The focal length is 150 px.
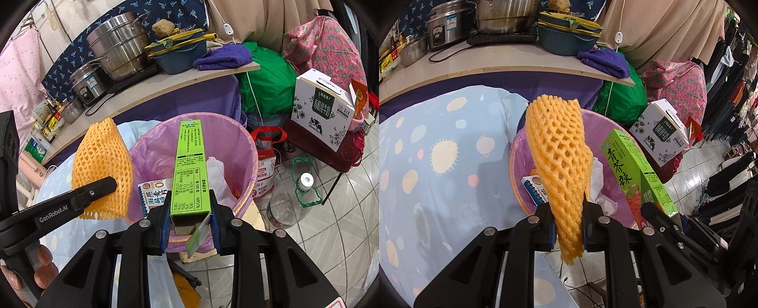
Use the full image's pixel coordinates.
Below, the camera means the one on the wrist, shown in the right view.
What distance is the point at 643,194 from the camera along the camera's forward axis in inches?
5.76

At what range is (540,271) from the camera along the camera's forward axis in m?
0.147

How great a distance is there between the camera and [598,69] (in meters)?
0.408

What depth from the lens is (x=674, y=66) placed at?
57.3 cm

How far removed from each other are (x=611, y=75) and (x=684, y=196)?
1650 millimetres

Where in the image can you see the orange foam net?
[559, 151]

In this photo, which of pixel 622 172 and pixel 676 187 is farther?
pixel 676 187

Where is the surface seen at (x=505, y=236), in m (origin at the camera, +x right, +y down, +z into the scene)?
(-0.036, 0.047, 0.068)

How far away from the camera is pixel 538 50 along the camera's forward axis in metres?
0.410

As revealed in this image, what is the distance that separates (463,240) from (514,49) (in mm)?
544

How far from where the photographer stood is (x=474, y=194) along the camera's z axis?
0.174 m

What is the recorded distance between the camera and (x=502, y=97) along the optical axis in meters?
0.310

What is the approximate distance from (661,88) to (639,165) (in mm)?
893

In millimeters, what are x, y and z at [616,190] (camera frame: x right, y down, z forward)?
(110, 85, 314)

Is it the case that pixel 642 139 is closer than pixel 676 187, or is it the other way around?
pixel 642 139

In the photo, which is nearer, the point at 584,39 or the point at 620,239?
the point at 620,239

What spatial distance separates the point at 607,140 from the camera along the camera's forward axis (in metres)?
0.213

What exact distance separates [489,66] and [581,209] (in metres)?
0.404
